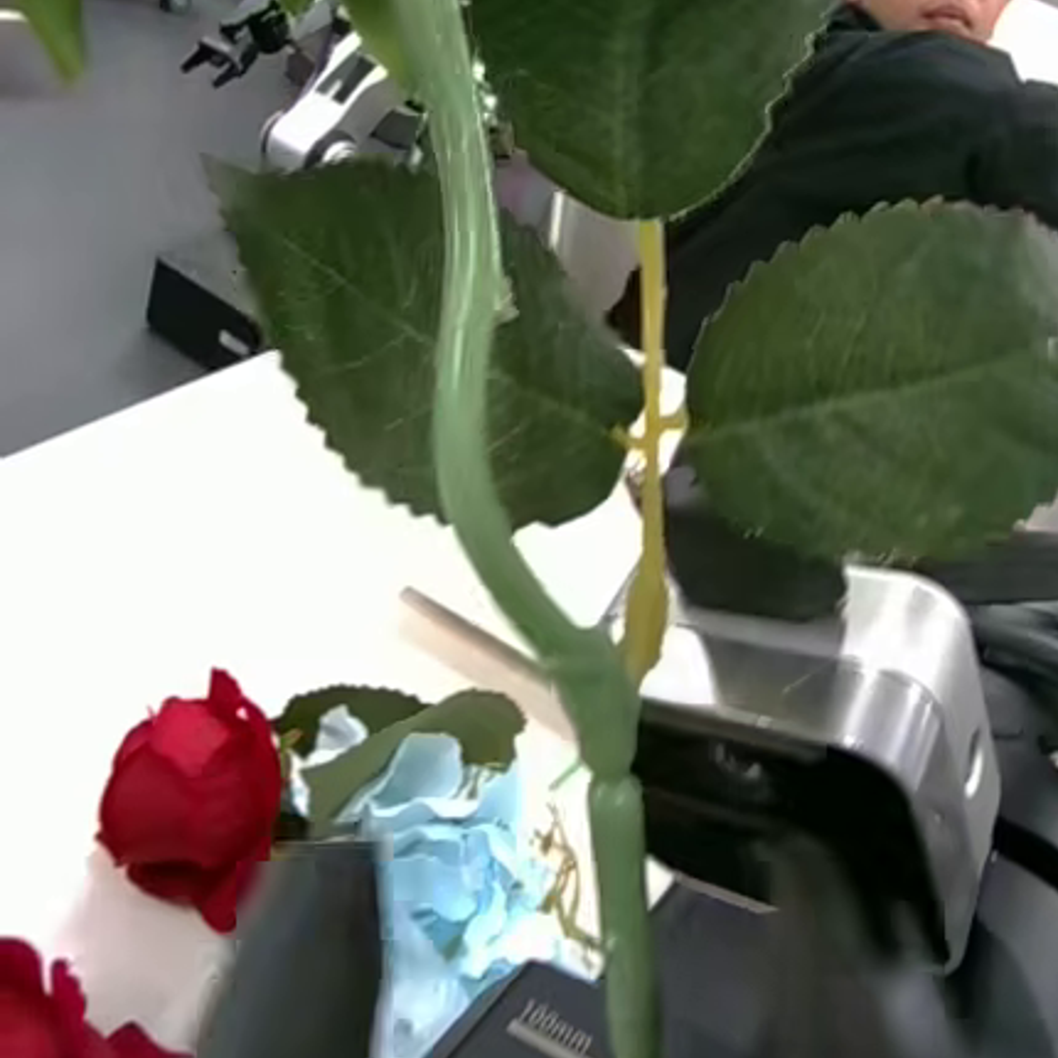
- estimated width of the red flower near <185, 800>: 7 cm
